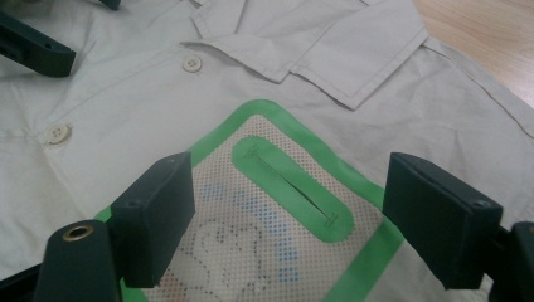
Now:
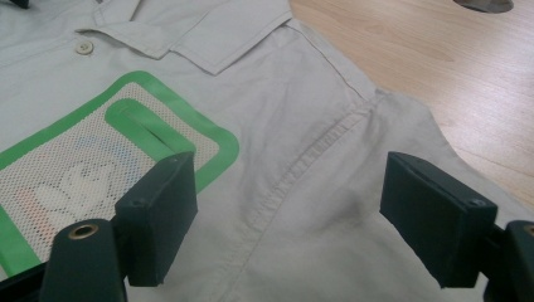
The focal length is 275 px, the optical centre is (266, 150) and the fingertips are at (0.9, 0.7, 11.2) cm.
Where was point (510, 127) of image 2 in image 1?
out of view
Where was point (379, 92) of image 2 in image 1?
out of view
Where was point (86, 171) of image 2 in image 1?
[223, 235]
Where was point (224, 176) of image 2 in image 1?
[399, 258]
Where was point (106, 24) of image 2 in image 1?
[214, 36]
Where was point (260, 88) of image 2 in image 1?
[415, 133]
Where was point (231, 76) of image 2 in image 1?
[373, 112]
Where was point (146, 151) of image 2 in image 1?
[294, 214]
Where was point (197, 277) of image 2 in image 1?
out of view
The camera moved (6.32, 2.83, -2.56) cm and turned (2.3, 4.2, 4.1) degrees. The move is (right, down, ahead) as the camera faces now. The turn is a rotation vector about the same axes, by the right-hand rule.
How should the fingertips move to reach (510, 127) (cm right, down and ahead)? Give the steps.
Match in image 1: out of view, so can't triangulate
Estimated depth ≈ 14.9 cm
Right of the camera ≈ 13.4 cm
Down from the camera ≈ -1.3 cm
From the fingertips = (right, down, depth) − fingertips = (13.4, -1.3, 14.9) − (0.9, 0.7, 11.2) = (12.5, -2.0, 3.7) cm
Between the fingers? no
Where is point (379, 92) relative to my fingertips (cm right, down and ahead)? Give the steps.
Match in image 1: out of view, so can't triangulate
Estimated depth ≈ 16.5 cm
Right of the camera = (x − centre x) × depth ÷ focal length = (379 − 266) × 16.5 ÷ 275 = 6.8 cm
Down from the camera = (y − centre y) × depth ÷ focal length = (92 − 150) × 16.5 ÷ 275 = -3.5 cm
From the fingertips = (right, down, depth) − fingertips = (6.8, -3.5, 16.5) − (0.9, 0.7, 11.2) = (5.9, -4.2, 5.3) cm
Between the fingers? no
